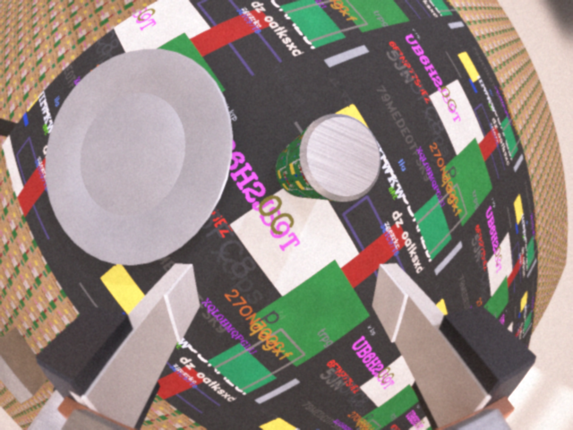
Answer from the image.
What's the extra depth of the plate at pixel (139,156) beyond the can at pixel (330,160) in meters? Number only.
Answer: 0.078
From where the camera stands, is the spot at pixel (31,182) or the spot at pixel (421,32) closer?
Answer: spot at pixel (31,182)
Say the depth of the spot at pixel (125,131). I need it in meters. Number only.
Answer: 0.230
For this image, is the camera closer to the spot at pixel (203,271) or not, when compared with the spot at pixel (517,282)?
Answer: yes
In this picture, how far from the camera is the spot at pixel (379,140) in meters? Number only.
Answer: 0.297
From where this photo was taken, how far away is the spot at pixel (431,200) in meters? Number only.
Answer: 0.325
